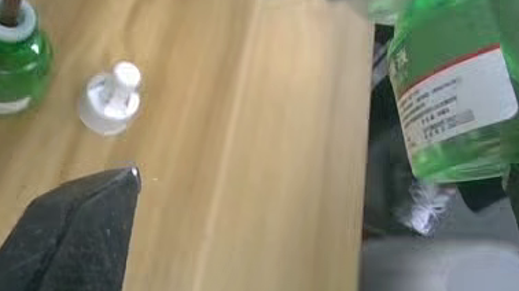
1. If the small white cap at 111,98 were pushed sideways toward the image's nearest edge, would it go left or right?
left
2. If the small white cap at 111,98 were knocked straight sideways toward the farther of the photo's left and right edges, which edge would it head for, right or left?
right
